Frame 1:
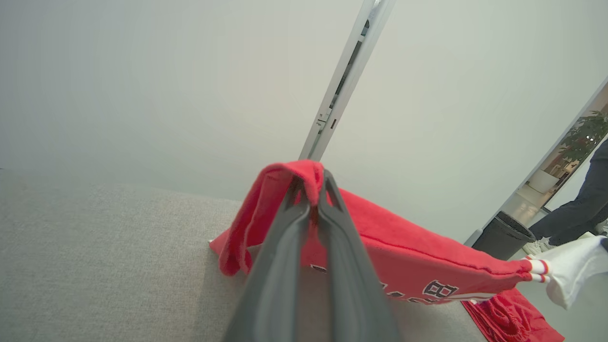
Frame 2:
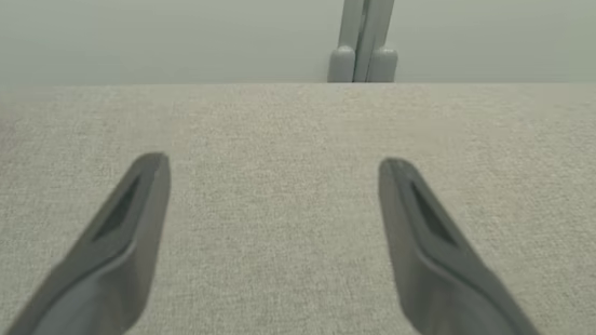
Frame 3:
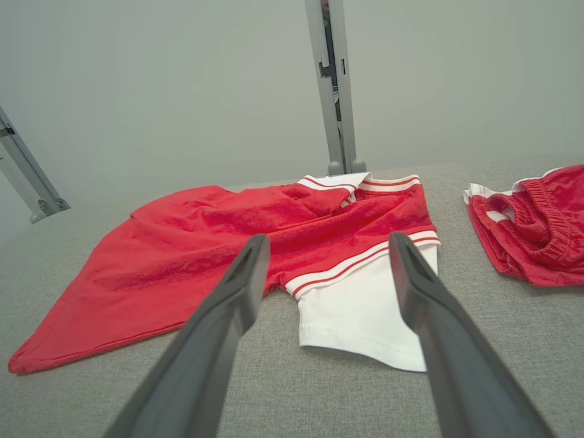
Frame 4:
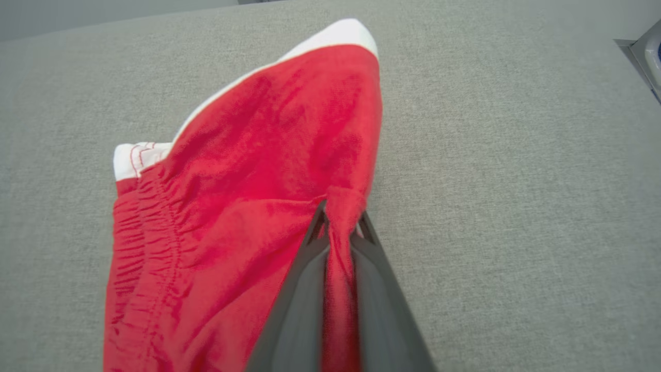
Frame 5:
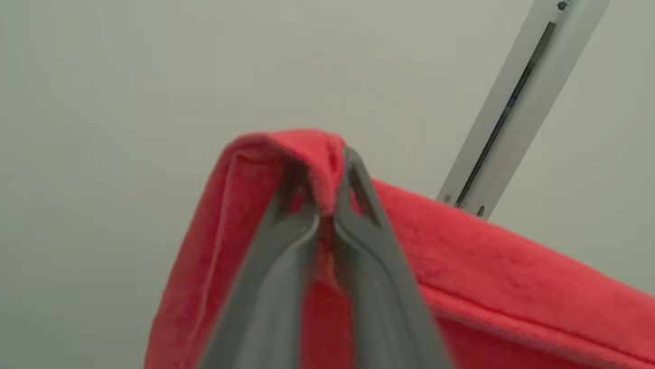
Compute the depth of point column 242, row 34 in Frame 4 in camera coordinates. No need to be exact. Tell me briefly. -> Approximately 23 centimetres.
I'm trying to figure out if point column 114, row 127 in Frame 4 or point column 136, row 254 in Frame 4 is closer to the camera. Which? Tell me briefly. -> Point column 136, row 254 in Frame 4 is nearer the lens.
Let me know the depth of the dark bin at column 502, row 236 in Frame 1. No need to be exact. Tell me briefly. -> The depth is 115 centimetres.
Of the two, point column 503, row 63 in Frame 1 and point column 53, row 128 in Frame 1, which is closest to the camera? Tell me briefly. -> Point column 53, row 128 in Frame 1 is nearer the lens.
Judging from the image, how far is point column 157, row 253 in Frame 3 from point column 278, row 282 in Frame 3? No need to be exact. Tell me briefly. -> It comes to 17 centimetres.
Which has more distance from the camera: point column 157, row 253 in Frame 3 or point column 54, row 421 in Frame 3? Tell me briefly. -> Point column 157, row 253 in Frame 3, by depth.
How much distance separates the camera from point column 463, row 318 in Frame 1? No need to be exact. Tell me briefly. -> Approximately 41 centimetres.
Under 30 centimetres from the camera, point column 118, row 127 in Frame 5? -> Nope
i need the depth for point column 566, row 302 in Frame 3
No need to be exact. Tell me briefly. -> Maybe 22 centimetres.
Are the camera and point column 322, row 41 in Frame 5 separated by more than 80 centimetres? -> Nope
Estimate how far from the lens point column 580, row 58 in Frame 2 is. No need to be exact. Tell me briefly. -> About 91 centimetres.
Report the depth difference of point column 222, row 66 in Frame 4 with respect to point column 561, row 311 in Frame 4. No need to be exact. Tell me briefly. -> The gap is 7 centimetres.
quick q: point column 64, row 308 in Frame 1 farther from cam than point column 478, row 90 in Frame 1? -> Nope
